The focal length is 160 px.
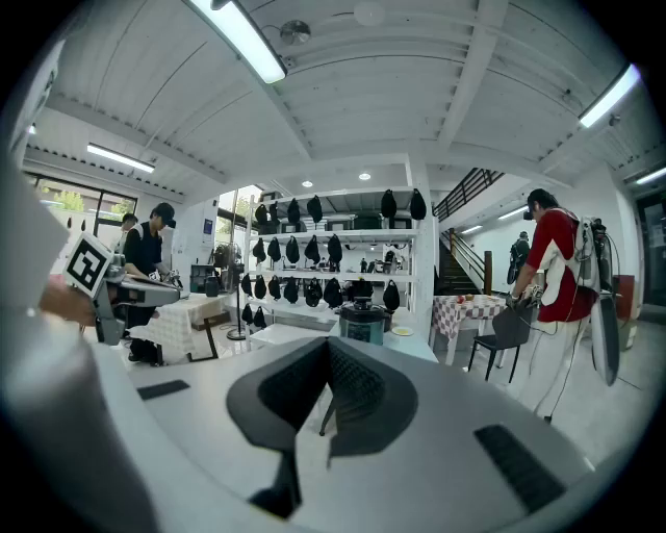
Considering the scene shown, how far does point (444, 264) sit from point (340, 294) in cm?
464.6

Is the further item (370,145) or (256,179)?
(256,179)

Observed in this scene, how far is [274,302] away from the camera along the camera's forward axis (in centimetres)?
168.6

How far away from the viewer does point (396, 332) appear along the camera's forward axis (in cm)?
98.0

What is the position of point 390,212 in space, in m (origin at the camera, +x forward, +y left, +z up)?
(1.363, -0.551, 0.448)

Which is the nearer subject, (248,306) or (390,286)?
(390,286)

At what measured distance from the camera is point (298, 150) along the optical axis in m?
1.944

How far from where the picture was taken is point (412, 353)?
70.7cm

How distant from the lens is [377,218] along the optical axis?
62.20 inches

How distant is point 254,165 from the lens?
2.429 meters

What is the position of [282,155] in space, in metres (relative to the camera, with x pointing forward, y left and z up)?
(2.243, 0.803, 1.747)

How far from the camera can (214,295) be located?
1.449 metres

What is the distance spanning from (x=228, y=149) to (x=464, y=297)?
147.74 inches

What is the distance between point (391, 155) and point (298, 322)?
2781mm

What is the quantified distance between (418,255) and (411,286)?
16.01 inches

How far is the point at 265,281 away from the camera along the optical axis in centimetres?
171.8

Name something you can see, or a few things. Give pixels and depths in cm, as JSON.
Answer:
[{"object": "cooker", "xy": [362, 321], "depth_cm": 74.0}]

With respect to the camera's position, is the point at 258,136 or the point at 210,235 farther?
the point at 210,235
